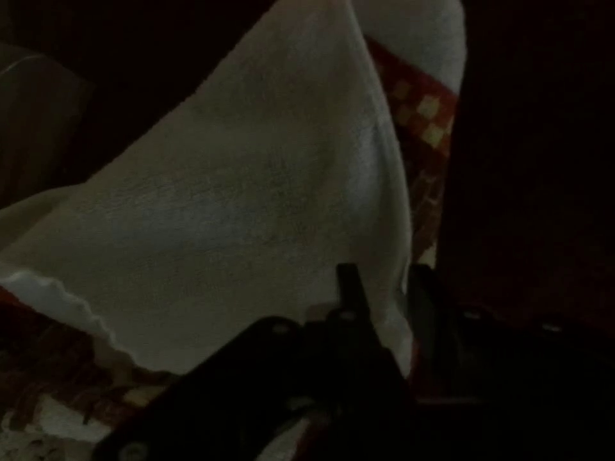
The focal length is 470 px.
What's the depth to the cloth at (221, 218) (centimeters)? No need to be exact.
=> 20 cm
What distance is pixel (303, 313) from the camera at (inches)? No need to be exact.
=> 8 in
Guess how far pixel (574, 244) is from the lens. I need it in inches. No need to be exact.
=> 7 in
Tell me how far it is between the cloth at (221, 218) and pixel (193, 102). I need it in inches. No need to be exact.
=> 2 in
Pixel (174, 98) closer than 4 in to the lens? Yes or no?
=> no
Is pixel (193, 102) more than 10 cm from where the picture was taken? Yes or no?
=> yes
